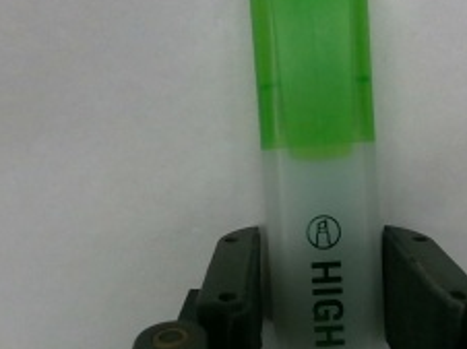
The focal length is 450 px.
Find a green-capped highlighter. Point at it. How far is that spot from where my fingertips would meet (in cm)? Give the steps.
Where the fingertips would meet: pixel (323, 263), depth ~ 11.4 cm
Green-capped highlighter: pixel (308, 17), depth ~ 8.0 cm
Forward = object depth - fingertip depth = 8.0 - 11.4 = -3.4 cm
Right of the fingertips ~ -0.5 cm
Down from the fingertips ~ -4.6 cm
Distance = sqrt(forward**2 + right**2 + down**2) = sqrt((-3.4)**2 + (-0.5)**2 + (-4.6)**2) = 5.7 cm
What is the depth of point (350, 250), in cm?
8.8
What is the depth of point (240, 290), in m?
0.077
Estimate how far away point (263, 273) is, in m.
0.098
